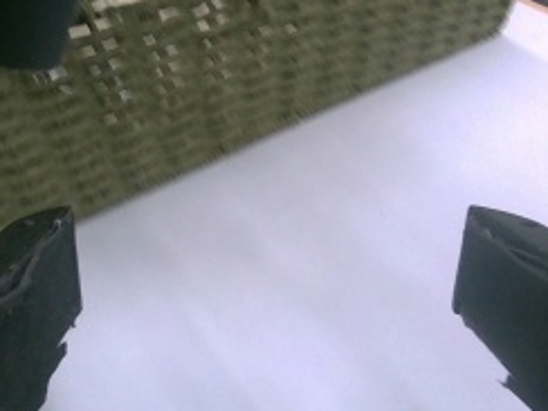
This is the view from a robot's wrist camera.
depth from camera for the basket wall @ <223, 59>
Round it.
roughly 0.24 m
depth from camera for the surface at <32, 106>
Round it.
roughly 0.20 m
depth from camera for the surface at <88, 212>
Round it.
roughly 0.26 m
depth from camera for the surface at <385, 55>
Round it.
roughly 0.31 m
